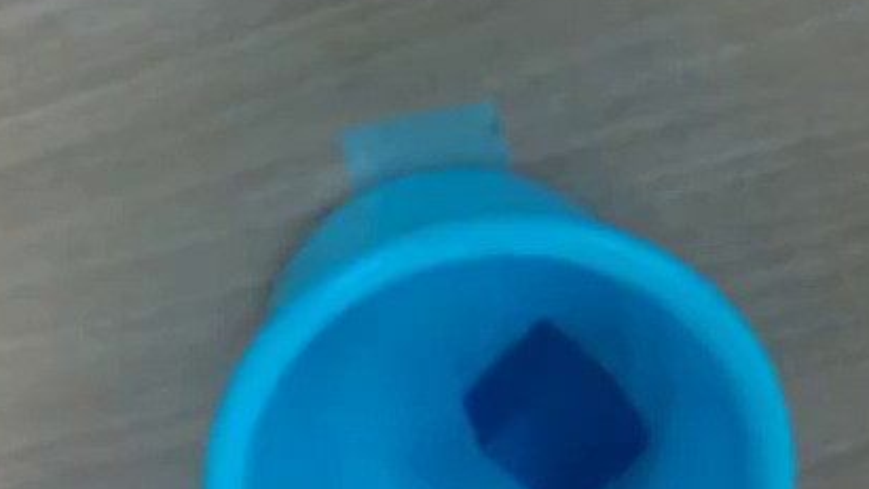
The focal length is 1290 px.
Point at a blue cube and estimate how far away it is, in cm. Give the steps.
Location: (552, 420)
Opposite edges: (495, 361), (613, 479)
Size in the image = √((613 - 495)² + (479 - 361)²) = 167 px
Real size ≈ 3.6 cm
Distance = focal length · real size / size in the image = 1290 · 3.6 / 167 = 27.8 cm
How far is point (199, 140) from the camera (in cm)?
27.2
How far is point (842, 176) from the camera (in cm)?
27.9
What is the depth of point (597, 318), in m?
0.275
